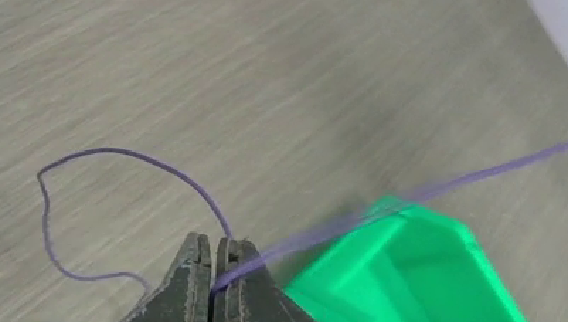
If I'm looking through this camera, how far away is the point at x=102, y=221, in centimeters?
The depth is 37.9 cm.
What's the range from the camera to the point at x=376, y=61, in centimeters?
55.9 cm from the camera.
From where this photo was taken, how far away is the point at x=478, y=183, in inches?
That's 23.2 in.
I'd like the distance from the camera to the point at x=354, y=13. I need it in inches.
Roughly 22.1 in from the viewpoint.
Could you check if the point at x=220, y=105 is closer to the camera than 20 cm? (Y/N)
N
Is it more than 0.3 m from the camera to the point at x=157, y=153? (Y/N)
Y
